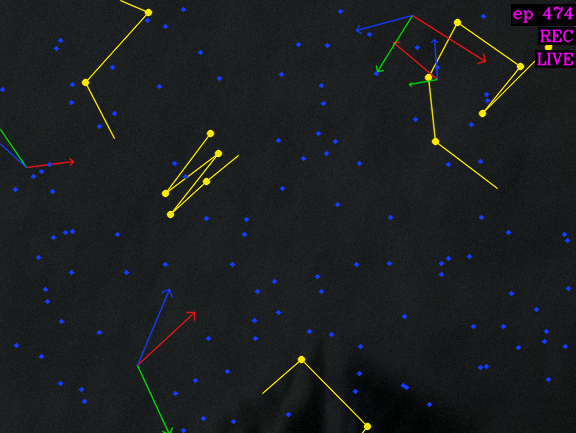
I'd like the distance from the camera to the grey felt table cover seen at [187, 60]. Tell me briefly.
8.8 in from the camera.
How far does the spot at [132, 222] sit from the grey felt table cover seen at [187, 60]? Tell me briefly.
That's roughly 1.8 in.
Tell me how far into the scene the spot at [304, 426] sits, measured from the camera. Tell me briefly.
Maybe 4.5 in.
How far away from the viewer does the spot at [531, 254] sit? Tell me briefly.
That's 7.2 in.
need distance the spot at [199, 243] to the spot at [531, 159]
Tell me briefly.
About 3.1 in, straight-line.
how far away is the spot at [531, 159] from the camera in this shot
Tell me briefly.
7.6 in from the camera.
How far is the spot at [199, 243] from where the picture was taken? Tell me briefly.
7.9 in, roughly.
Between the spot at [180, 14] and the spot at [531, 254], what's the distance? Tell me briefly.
I'd say 4.4 in.
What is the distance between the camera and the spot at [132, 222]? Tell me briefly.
Looks like 8.2 in.
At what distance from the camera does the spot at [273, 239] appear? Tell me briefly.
7.8 in.
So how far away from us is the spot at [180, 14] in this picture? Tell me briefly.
9.1 in, roughly.
